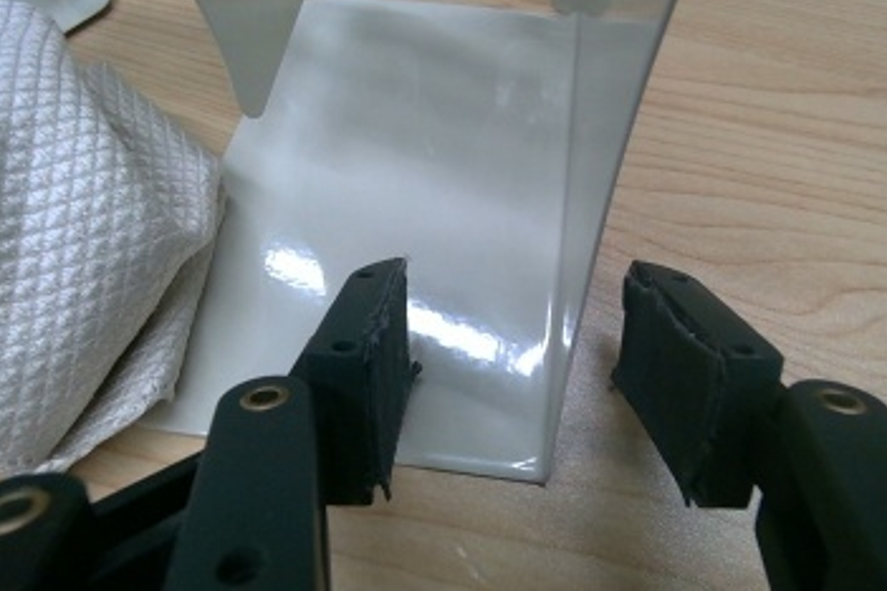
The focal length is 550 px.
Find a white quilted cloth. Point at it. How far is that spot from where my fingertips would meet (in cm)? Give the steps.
Where the fingertips would meet: pixel (514, 320), depth ≈ 11.2 cm
White quilted cloth: pixel (79, 200), depth ≈ 9.0 cm
Forward = object depth − fingertip depth = 9.0 − 11.2 = -2.2 cm
Right of the fingertips ≈ -7.4 cm
Down from the fingertips ≈ -2.1 cm
Distance = √(forward² + right² + down²) = √((-2.2)² + (-7.4)² + (-2.1)²) = 8.0 cm
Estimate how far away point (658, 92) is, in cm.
15.0
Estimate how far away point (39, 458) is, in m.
0.096
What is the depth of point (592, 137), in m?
0.141
